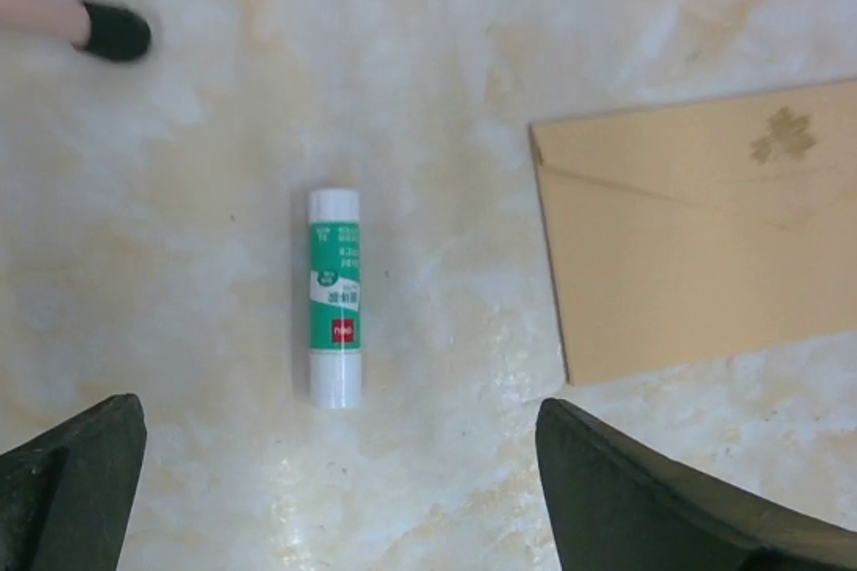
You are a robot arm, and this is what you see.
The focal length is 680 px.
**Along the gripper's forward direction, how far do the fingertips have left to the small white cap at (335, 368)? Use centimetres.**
7.4 centimetres

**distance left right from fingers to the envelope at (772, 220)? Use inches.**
7.6 inches to the right

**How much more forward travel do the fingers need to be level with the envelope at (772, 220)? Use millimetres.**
149 millimetres

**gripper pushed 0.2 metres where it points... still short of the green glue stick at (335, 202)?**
nope

